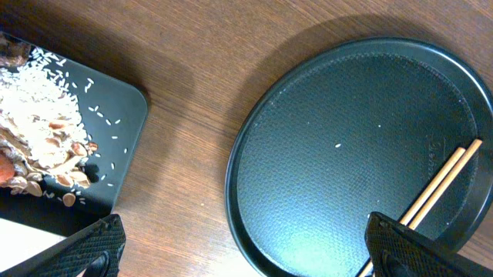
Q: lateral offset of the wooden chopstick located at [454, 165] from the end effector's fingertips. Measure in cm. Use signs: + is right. 28.6
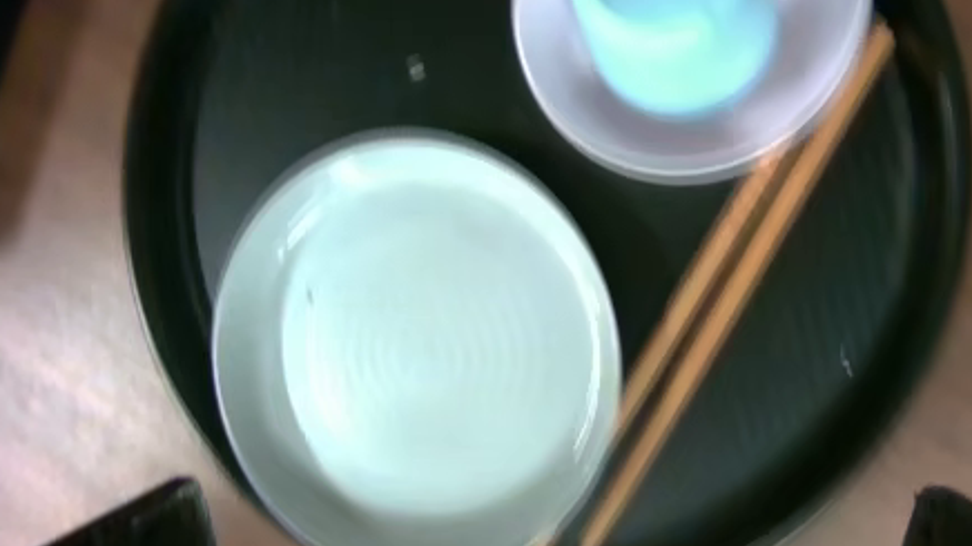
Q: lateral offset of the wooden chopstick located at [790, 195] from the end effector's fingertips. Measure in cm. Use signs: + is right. 9.4
